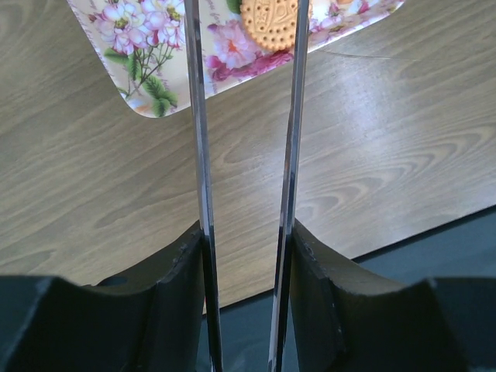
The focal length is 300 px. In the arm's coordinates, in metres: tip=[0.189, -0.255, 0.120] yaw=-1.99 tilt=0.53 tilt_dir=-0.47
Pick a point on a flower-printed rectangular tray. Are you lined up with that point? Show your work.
Flower-printed rectangular tray: pixel (136, 38)
Where the gripper would land: (245, 163)
Error right in the image ≈ -0.075 m
Error up in the image ≈ 0.096 m
Image right, in the arm's axes = (cos(yaw), sin(yaw)) = (cos(-1.99), sin(-1.99)) = (-0.407, -0.913)
Image up, in the arm's axes = (-sin(yaw), cos(yaw)) = (0.913, -0.407)
Move = error right × image right + error up × image up = -0.075 × (-0.407, -0.913) + 0.096 × (0.913, -0.407) = (0.118, 0.029) m
Target = tip + move = (0.189, -0.255) + (0.118, 0.029) = (0.307, -0.226) m
Distance to move = √(0.118² + 0.029²) = 0.122 m
Lined up (within 0.02 m)? 0.122 ≥ 0.02, so no
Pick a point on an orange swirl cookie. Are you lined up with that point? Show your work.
Orange swirl cookie: pixel (269, 19)
Where the gripper would land: (245, 163)
Error right in the image ≈ 0.018 m
Error up in the image ≈ 0.104 m
Image right, in the arm's axes = (cos(yaw), sin(yaw)) = (cos(-1.99), sin(-1.99)) = (-0.407, -0.913)
Image up, in the arm's axes = (-sin(yaw), cos(yaw)) = (0.913, -0.407)
Move = error right × image right + error up × image up = 0.018 × (-0.407, -0.913) + 0.104 × (0.913, -0.407) = (0.088, -0.059) m
Target = tip + move = (0.189, -0.255) + (0.088, -0.059) = (0.277, -0.314) m
Distance to move = √(0.088² + (-0.059)²) = 0.106 m
Lined up (within 0.02 m)? 0.106 ≥ 0.02, so no
